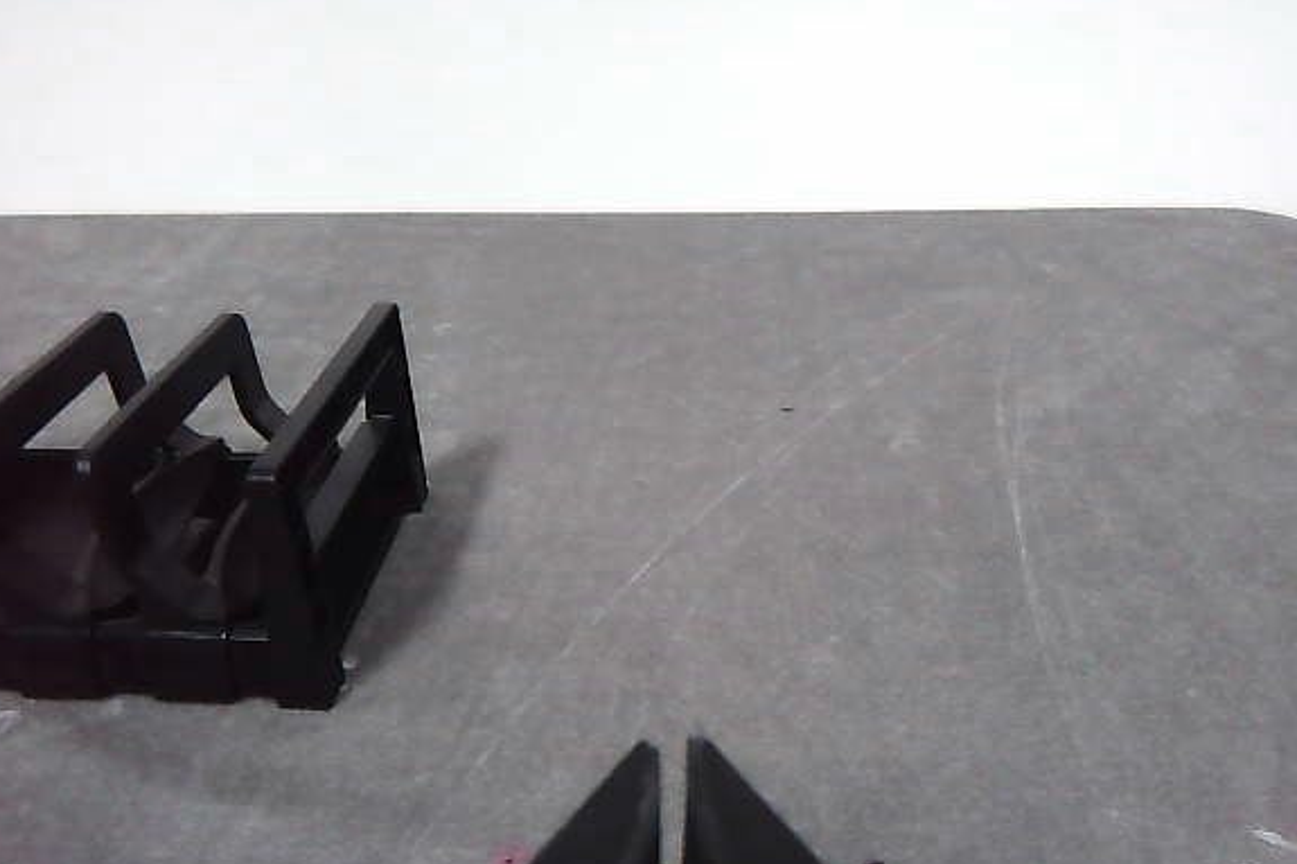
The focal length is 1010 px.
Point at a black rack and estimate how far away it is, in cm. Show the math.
Location: (150, 558)
Edges: (177, 357), (177, 698)
Apparent span = 698 - 357 = 341 px
Actual span ≈ 10.2 cm
Distance from the camera = focal length × actual span / apparent span = 1010 × 10.2 / 341 = 30.2 cm
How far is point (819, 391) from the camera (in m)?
0.464
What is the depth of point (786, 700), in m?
0.297
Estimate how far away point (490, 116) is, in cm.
64.4
